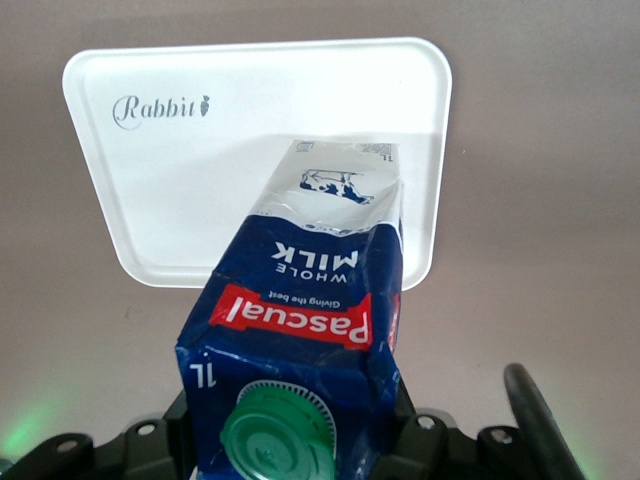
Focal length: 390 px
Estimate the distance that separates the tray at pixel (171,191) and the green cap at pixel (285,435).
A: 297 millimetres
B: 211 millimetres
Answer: A
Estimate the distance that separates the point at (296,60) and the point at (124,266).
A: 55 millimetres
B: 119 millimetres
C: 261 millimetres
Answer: C
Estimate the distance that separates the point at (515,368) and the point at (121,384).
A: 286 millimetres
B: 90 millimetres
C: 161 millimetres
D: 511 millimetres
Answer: D
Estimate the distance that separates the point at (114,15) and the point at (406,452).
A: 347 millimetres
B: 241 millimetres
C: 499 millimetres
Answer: A
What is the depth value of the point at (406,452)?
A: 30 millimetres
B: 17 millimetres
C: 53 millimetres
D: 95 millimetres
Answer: D
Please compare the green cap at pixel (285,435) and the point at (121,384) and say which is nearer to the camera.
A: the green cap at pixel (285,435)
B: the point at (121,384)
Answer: A
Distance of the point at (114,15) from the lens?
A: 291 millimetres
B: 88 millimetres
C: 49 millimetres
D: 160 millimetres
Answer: A
